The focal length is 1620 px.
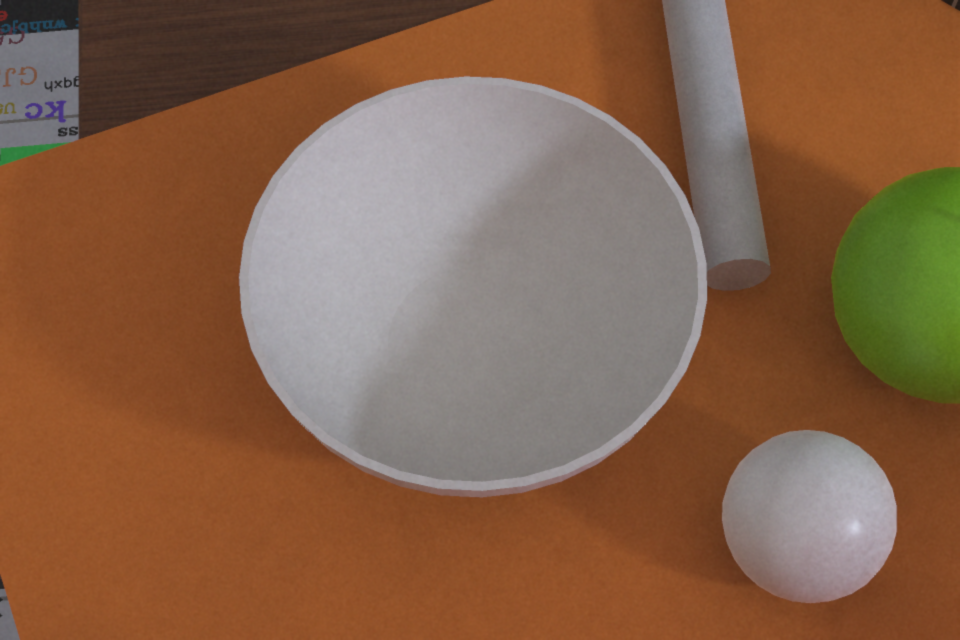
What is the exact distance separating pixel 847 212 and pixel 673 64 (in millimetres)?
88

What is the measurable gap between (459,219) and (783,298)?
4.90 inches

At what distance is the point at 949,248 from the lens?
0.53 meters

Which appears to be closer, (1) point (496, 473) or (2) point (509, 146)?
(1) point (496, 473)

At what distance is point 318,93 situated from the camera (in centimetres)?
64.3

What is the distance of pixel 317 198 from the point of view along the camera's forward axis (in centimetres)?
57.8

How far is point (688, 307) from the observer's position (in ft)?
1.79

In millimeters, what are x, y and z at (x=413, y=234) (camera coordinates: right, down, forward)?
(-25, -32, 604)

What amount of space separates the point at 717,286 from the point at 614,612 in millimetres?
130

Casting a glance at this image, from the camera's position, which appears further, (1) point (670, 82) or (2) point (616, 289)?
(1) point (670, 82)

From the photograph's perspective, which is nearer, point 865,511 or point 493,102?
point 865,511

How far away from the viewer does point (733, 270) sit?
590 millimetres

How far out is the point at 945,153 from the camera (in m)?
0.63

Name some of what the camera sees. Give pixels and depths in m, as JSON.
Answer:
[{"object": "ball", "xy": [809, 516], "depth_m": 0.509}]

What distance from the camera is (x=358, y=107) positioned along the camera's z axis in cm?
56.9

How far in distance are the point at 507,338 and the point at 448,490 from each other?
0.318 feet

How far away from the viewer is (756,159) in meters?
0.63

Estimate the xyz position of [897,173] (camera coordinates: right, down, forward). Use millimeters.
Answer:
(162, -57, 629)
